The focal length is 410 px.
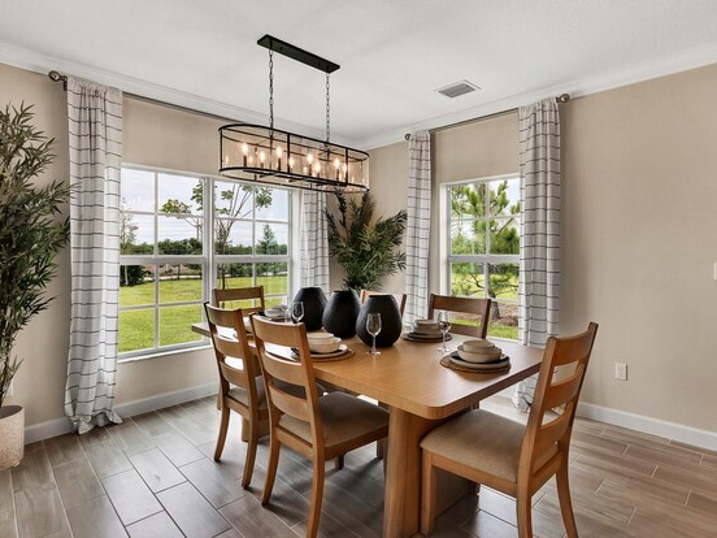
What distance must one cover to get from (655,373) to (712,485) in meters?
0.81

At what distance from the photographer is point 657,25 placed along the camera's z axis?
245 cm

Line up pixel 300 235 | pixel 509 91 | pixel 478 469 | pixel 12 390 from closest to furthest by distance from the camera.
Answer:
pixel 478 469, pixel 12 390, pixel 509 91, pixel 300 235

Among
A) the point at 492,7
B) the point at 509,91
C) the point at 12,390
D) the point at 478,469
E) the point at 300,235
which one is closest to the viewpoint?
the point at 478,469

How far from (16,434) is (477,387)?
9.01 feet

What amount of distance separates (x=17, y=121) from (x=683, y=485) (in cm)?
438

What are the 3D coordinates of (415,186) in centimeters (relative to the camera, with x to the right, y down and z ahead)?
(57, -83, 418)

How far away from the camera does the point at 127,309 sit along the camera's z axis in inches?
131

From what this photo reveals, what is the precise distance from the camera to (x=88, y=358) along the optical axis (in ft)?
9.50

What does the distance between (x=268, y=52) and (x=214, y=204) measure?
5.13 feet

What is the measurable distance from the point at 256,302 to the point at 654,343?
316cm

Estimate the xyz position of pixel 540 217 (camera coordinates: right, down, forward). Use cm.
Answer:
(145, -41, 332)

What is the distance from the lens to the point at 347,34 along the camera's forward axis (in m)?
2.53

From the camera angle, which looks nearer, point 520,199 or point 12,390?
point 12,390

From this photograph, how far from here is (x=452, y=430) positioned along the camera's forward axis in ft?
6.12

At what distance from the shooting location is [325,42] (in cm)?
262

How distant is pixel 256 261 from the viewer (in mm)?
4176

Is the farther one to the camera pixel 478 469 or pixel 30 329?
pixel 30 329

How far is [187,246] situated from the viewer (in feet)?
12.2

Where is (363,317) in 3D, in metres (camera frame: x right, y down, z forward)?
(0.02, 0.27, 2.31)

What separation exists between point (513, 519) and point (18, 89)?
394 centimetres

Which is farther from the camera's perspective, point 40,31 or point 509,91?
point 509,91

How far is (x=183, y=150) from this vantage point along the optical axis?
11.6 feet
